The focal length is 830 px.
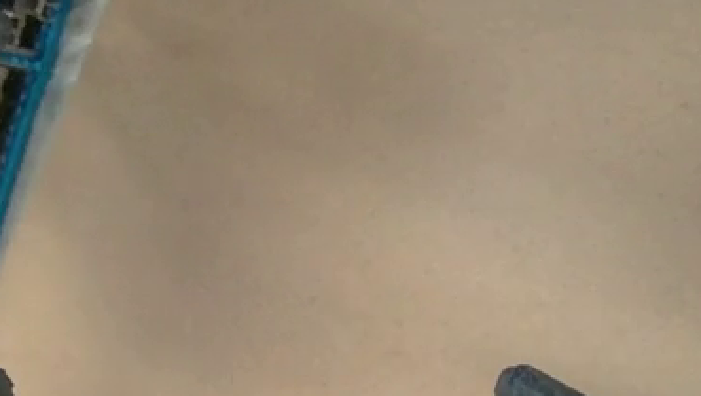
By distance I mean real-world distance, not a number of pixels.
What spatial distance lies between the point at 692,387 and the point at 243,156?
160mm

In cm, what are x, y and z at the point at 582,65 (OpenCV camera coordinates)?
(6.1, -3.5, 23.5)

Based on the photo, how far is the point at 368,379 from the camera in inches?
10.30

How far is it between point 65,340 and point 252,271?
107mm

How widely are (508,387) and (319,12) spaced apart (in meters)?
0.168

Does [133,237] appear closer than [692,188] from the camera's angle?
No

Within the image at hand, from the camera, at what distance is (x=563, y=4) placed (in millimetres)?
239

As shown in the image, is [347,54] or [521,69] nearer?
[521,69]

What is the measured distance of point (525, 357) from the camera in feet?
0.776

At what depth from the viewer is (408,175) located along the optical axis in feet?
0.852

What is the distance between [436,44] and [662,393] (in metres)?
0.118

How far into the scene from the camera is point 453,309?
248 mm

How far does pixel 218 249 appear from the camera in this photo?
297mm

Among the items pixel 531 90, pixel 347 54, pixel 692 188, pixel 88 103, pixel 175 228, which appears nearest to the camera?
pixel 692 188

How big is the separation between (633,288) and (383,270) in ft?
0.244

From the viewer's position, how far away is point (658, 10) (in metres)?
0.226

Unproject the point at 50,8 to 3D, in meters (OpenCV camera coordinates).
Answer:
(-0.124, -0.077, 0.337)

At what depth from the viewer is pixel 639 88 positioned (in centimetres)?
22.7

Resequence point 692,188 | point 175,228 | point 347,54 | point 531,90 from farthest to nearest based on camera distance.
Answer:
point 175,228, point 347,54, point 531,90, point 692,188

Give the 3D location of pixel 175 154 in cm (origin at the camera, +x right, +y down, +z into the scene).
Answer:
(-6.7, -1.6, 31.0)

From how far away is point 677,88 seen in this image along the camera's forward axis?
222 mm

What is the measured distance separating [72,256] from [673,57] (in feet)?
0.777

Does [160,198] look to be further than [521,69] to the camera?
Yes
